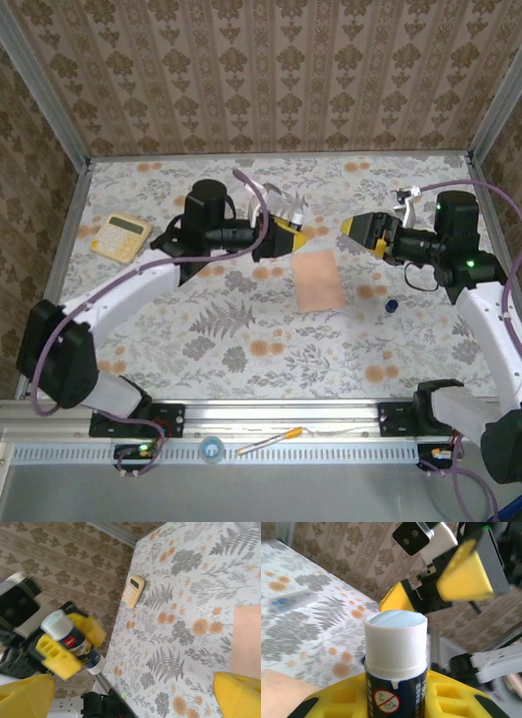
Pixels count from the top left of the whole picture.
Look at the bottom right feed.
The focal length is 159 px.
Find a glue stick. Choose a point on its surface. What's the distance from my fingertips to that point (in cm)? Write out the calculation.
Where the fingertips would meet: pixel (396, 678), depth ~ 9.4 cm
Glue stick: pixel (395, 656), depth ~ 4.9 cm
Forward = object depth - fingertip depth = 4.9 - 9.4 = -4.5 cm
Right of the fingertips ~ -0.1 cm
Down from the fingertips ~ -2.3 cm
Distance = sqrt(forward**2 + right**2 + down**2) = sqrt((-4.5)**2 + (-0.1)**2 + (-2.3)**2) = 5.1 cm
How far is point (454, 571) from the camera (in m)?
0.121
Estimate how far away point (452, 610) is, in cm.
67.7
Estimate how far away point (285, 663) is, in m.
0.324
